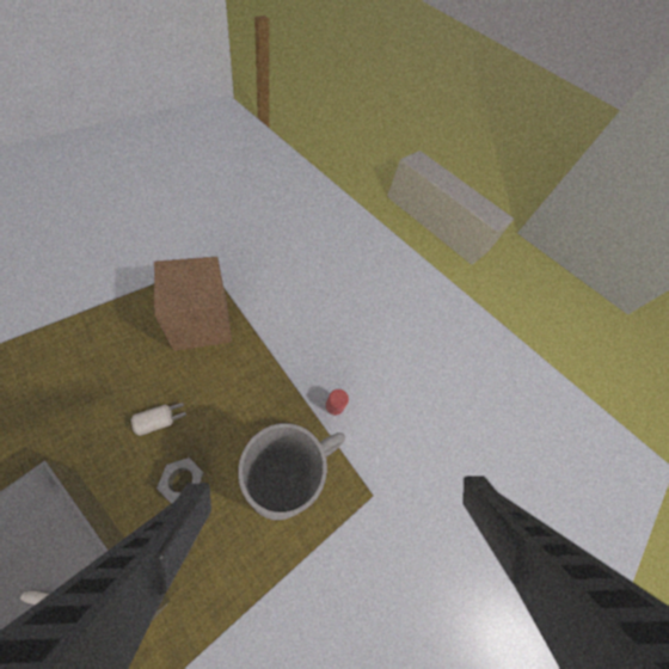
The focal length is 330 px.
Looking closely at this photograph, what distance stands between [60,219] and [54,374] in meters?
0.272

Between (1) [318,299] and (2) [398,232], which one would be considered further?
(2) [398,232]

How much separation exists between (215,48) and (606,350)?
1.867 meters

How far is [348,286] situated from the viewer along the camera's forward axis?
0.541 metres

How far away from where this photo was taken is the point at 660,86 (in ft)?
3.987

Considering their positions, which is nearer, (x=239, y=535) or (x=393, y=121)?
(x=239, y=535)

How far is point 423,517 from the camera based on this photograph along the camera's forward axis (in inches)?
15.12

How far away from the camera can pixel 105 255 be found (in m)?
0.492

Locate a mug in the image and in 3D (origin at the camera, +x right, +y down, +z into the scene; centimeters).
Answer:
(284, 470), at (-5.7, 15.6, 37.8)

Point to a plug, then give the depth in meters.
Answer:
(32, 596), 0.287 meters

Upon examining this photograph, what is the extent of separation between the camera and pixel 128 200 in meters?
0.555

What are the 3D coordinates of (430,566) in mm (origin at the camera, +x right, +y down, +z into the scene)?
(105, 255, 360)

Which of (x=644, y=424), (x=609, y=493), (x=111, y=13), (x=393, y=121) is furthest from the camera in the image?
(x=393, y=121)

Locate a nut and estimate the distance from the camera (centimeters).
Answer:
[173,472], 34.8 centimeters

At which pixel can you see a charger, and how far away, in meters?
[154,419], 0.368 meters

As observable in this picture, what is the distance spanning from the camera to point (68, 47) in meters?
0.540

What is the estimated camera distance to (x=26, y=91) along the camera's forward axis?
0.543 meters

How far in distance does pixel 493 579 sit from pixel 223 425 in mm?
351

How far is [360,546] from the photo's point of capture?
359mm

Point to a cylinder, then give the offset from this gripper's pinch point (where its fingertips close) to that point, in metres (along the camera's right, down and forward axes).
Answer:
(337, 401), offset (0.003, 0.021, 0.276)

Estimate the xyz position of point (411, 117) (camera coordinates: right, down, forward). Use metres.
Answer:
(0.552, -1.553, 2.355)

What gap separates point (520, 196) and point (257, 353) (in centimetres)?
225.3

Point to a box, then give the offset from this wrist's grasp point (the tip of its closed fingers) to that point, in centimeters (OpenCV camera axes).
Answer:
[191, 302], offset (-16.3, -9.8, 24.6)
